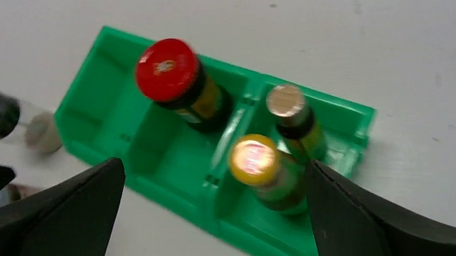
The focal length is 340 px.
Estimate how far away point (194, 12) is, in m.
0.513
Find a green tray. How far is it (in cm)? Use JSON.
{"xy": [176, 164], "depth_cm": 44.6}
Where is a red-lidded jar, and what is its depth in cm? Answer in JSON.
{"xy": [172, 78], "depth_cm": 32.3}
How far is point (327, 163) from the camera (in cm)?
38.3
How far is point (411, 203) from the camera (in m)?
0.348
